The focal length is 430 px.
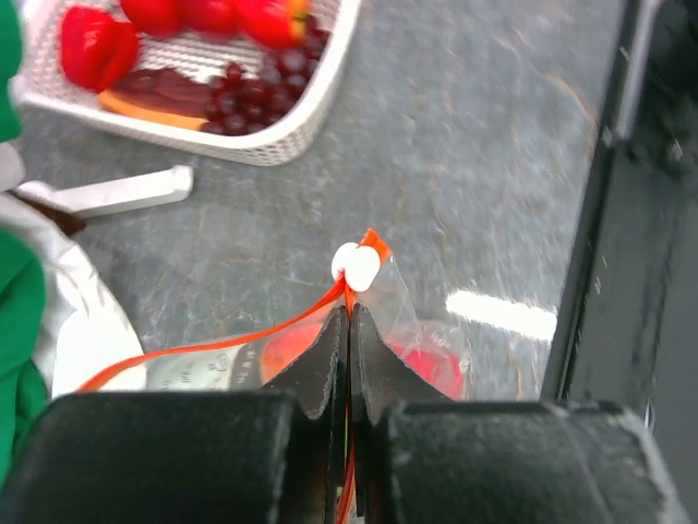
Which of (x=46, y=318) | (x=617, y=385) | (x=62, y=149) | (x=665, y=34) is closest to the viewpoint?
(x=617, y=385)

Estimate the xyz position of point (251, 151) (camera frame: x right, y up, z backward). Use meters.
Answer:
(-0.098, 0.106, -0.403)

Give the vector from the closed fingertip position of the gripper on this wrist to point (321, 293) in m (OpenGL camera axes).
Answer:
(-0.031, -0.010, -0.265)

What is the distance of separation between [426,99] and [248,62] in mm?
216

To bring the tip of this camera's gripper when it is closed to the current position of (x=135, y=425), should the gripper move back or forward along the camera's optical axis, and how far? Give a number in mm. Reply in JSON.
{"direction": "back", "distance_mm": 117}

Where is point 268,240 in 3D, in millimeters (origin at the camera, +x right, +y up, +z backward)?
(-88, 24, -438)

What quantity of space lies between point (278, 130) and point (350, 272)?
10.34 inches

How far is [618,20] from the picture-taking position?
45.3cm

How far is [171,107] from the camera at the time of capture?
45.8cm

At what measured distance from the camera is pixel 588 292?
1.250ft

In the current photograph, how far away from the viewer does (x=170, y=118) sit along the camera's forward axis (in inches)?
17.77

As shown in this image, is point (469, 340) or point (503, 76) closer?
point (469, 340)

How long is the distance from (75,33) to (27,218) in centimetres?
25.7

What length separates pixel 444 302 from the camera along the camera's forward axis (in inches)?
15.58

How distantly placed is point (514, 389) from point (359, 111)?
1.046 ft

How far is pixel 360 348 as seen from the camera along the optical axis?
0.104m

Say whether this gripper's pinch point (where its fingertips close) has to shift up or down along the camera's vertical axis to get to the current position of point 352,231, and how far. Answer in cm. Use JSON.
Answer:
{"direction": "up", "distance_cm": 5.0}

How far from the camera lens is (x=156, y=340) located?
1.393ft

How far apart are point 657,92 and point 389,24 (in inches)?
11.38

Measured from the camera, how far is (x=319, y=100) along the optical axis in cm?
37.6

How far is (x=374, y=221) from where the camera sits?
0.427m

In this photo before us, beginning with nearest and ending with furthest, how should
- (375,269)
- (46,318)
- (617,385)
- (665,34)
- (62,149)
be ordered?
(375,269) → (617,385) → (46,318) → (665,34) → (62,149)

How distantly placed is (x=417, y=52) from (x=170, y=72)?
0.917 ft

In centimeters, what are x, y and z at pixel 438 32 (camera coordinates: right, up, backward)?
(9.5, 26.2, -48.0)

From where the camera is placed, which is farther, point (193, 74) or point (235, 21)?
point (193, 74)

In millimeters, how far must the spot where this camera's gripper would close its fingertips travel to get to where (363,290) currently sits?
11

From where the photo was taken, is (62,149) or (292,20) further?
(62,149)
